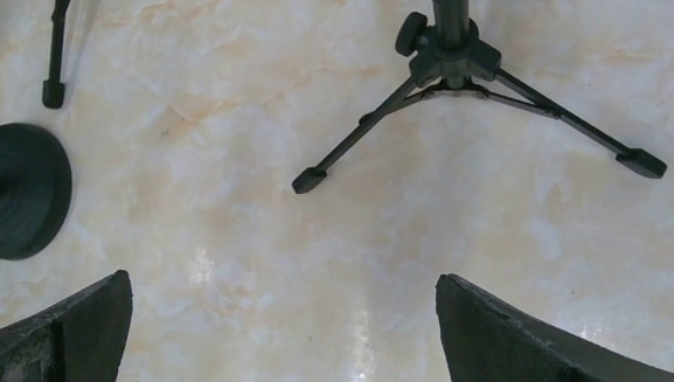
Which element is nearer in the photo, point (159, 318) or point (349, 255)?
point (349, 255)

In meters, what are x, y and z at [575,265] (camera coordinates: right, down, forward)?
(0.128, 0.041, 0.281)

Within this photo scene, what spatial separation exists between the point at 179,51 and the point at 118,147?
0.277ft

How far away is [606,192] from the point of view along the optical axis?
0.283 m

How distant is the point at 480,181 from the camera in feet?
0.985

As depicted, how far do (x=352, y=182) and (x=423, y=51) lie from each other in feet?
0.320

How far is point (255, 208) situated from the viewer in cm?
33.3

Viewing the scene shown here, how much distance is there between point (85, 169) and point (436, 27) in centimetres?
28.1

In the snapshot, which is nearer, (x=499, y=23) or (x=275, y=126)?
(x=499, y=23)

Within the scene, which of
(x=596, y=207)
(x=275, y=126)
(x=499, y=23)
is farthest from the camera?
(x=275, y=126)

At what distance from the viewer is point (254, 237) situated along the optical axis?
33.0 cm

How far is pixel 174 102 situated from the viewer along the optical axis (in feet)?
1.187

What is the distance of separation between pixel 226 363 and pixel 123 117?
0.197m

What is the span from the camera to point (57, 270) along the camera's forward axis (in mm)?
367

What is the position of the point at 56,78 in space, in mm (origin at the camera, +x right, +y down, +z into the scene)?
(-219, -88, 381)

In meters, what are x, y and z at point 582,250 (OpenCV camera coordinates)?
(0.132, 0.032, 0.281)

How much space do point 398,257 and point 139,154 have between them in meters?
0.203

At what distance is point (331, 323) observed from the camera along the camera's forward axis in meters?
0.309

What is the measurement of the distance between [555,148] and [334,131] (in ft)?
0.424

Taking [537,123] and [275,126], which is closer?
[537,123]

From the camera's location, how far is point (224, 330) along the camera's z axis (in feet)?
1.069

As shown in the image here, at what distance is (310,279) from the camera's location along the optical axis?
0.317 metres

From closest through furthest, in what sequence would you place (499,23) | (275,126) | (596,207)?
(596,207) → (499,23) → (275,126)
